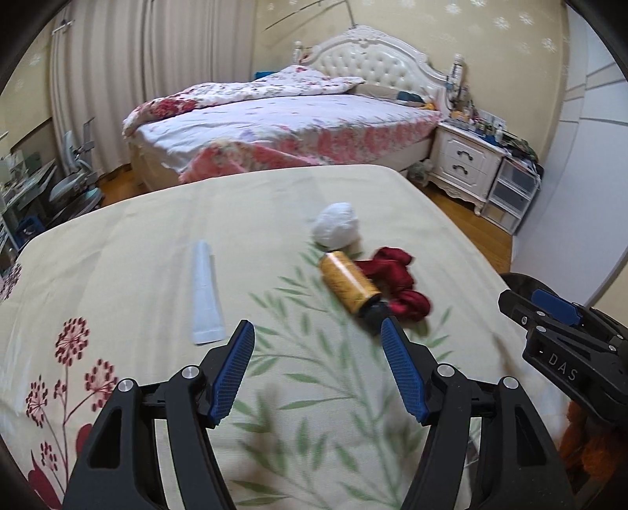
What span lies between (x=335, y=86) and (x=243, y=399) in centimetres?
195.4

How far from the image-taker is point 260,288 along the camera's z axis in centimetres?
18.8

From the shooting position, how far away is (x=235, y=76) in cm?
217.0

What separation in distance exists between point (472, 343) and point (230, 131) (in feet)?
2.139

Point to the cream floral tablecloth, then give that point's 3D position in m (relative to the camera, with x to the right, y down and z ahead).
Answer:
(157, 219), at (-0.198, -0.055, 0.247)

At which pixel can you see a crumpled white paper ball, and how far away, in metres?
(336, 231), 0.202 metres

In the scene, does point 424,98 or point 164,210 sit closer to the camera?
point 164,210

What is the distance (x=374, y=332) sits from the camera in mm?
163

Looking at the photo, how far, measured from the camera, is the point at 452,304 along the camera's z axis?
0.182m

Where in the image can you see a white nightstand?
(463, 161)

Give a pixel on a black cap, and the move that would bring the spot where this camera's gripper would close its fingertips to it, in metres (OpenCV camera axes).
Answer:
(375, 314), offset (0.039, 0.000, 0.026)

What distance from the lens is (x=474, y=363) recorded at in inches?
5.62

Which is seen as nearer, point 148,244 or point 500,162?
point 148,244

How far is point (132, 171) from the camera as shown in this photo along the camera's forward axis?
1856 mm

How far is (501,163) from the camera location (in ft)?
3.957

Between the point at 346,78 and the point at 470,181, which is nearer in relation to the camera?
the point at 470,181

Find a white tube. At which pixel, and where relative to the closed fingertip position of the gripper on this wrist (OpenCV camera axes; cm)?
[205, 294], offset (-8.7, -1.1, 4.1)

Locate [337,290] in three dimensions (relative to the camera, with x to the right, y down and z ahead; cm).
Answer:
(1.5, 2.0, 17.7)

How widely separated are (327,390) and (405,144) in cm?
133.8

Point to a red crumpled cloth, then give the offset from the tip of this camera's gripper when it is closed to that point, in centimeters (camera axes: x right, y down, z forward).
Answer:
(396, 283), offset (5.9, -2.0, 4.1)

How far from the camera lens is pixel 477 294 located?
189mm

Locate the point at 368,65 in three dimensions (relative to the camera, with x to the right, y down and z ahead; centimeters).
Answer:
(47.6, -185.2, 164.4)

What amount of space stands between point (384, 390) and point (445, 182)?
1.835 m
